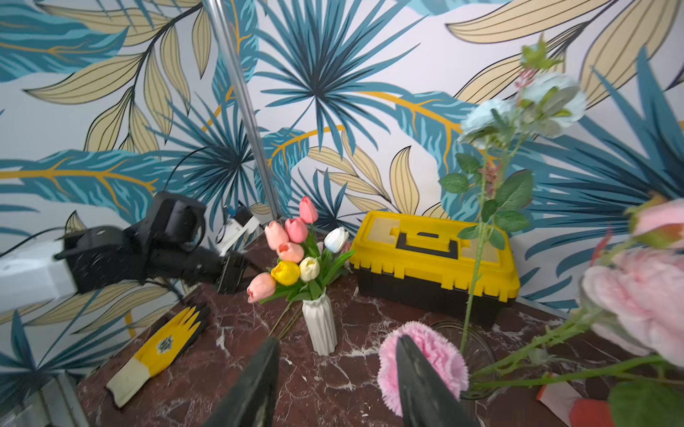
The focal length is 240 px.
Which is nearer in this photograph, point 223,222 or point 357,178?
point 357,178

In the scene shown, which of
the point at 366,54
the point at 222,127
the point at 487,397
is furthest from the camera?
the point at 222,127

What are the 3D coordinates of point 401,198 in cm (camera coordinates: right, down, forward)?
(19.3, -3.3, 71.4)

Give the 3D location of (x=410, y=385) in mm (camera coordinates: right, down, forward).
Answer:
(24, 53, 77)

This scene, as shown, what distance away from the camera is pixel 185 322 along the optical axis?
0.656 m

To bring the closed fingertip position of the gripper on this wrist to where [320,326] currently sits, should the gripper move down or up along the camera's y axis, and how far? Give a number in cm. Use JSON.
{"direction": "down", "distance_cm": 17.5}

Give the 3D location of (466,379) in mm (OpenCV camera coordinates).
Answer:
(107, 130, 197)

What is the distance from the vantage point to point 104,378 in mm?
582

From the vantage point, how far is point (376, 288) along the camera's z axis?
25.33 inches

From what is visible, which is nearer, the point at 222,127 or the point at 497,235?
the point at 497,235

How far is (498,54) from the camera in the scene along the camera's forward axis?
0.452 metres

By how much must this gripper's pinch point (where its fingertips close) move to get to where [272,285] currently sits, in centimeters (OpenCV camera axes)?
(-9.9, 5.7, 27.3)

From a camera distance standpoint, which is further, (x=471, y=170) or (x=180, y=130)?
(x=180, y=130)

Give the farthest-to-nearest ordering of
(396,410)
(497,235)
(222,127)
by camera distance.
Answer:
(222,127), (497,235), (396,410)

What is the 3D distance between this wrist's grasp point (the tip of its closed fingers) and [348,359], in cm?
53.2

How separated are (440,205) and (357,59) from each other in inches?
16.22

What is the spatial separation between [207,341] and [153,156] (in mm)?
493

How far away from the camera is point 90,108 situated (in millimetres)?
543

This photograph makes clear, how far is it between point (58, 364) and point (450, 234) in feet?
3.319

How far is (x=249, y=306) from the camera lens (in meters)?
0.701

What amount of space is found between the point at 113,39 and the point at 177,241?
1.699 feet

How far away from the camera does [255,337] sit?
0.621 m

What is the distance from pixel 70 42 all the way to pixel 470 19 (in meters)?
0.808

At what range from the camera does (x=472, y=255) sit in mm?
522

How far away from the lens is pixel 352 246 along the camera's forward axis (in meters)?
0.610

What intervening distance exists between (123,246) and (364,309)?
1.737ft

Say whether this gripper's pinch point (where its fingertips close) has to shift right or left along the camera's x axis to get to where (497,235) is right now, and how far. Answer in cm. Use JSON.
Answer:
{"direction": "right", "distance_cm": 22.9}
